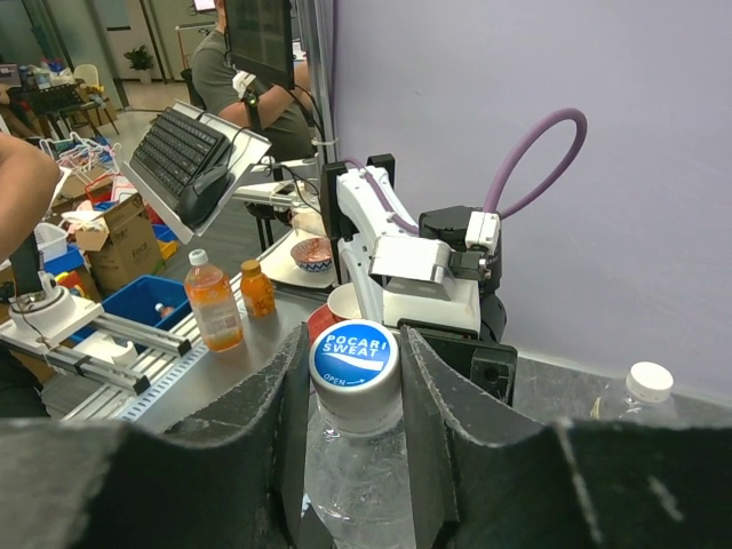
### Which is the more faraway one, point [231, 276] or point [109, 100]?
Point [109, 100].

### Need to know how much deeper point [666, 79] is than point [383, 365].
~440 mm.

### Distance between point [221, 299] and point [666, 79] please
~758 mm.

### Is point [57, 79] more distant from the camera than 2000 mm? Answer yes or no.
Yes.

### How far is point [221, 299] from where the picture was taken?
~818 mm.

